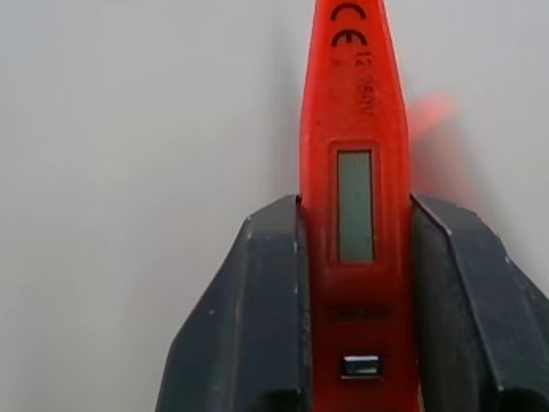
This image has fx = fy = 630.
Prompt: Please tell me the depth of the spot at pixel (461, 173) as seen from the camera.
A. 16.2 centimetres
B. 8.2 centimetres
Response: A

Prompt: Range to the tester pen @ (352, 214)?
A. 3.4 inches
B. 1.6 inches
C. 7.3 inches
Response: A

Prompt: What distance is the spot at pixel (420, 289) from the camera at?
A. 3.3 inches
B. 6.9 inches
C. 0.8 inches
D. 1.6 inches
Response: A

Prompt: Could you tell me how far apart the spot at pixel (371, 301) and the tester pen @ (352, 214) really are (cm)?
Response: 1.2 centimetres.

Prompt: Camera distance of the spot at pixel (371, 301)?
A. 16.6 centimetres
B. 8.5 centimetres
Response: B

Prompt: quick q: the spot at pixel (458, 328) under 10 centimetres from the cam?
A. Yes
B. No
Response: A

